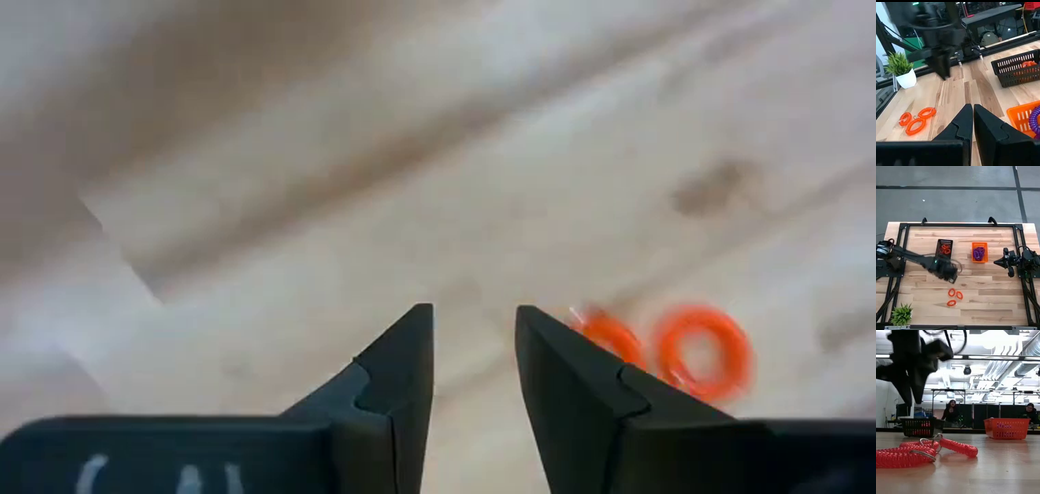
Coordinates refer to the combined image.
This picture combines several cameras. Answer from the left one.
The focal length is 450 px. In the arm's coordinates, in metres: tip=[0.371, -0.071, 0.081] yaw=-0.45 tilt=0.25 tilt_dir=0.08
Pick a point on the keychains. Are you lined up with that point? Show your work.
Keychains: pixel (698, 348)
Spot straight below the gripper: (425, 257)
Gap right in the image ≈ 0.132 m
Gap up in the image ≈ -0.051 m
Image right, in the arm's axes = (cos(yaw), sin(yaw)) = (cos(-0.45), sin(-0.45)) = (0.900, -0.435)
Image up, in the arm's axes = (-sin(yaw), cos(yaw)) = (0.435, 0.900)
Move = gap right × image right + gap up × image up = 0.132 × (0.900, -0.435) + (-0.051) × (0.435, 0.900) = (0.097, -0.103) m
Goal = tip + move = (0.371, -0.071) + (0.097, -0.103) = (0.468, -0.174) m
Distance to move = √(0.097² + (-0.103)²) = 0.141 m
Lined up (within 0.02 m)? 0.141 ≥ 0.02, so no
